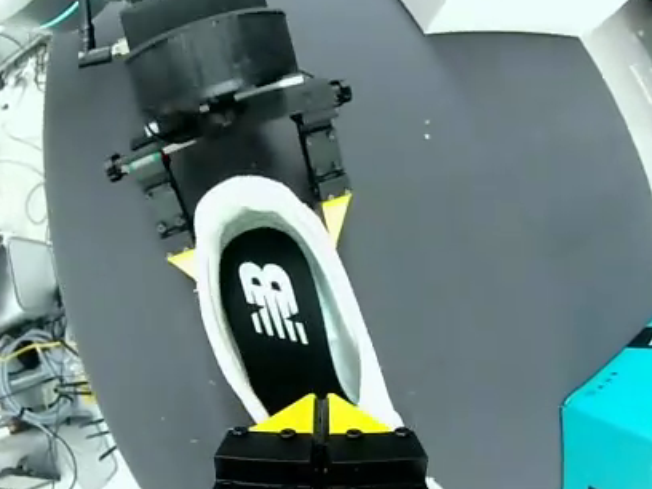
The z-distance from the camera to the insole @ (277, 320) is 8.1 in.
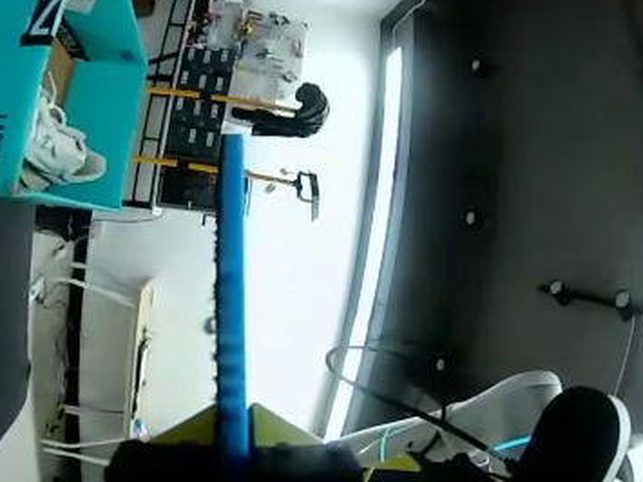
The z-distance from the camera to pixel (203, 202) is 102.8 in.
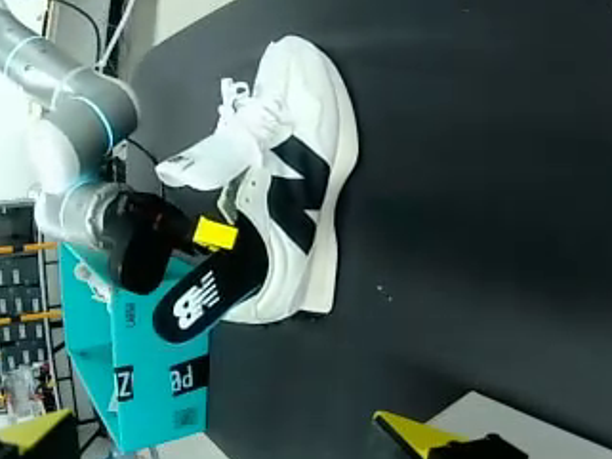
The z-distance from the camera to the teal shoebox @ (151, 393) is 20.9 in.
